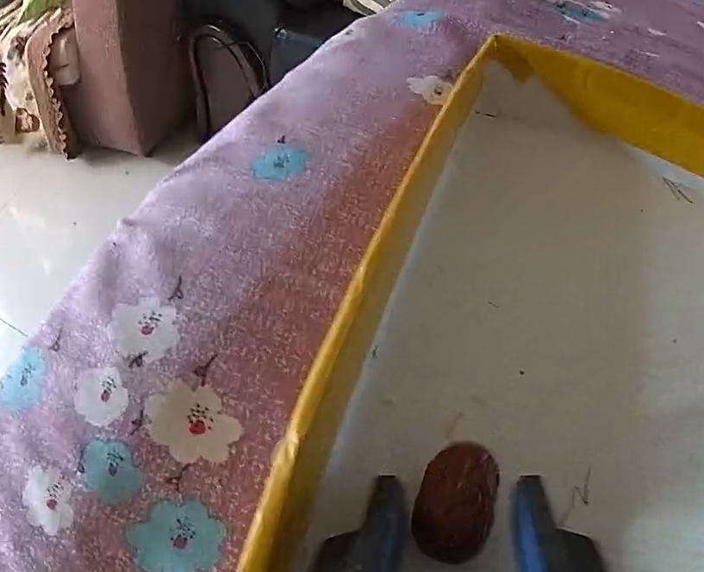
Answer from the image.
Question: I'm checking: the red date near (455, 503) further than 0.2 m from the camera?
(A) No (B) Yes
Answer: A

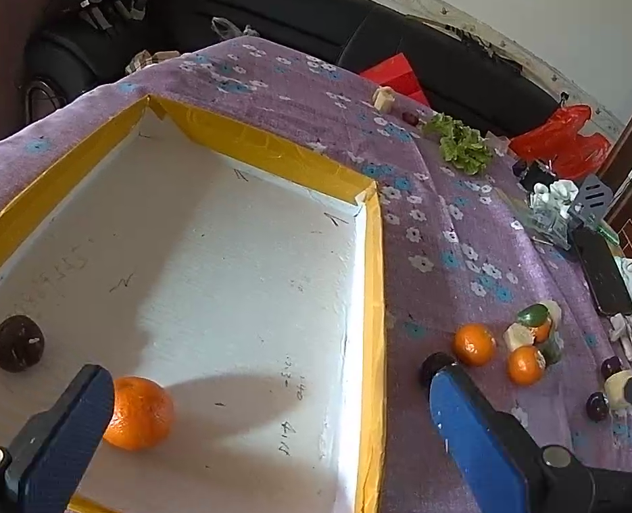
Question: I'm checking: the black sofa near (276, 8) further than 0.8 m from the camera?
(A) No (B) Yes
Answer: B

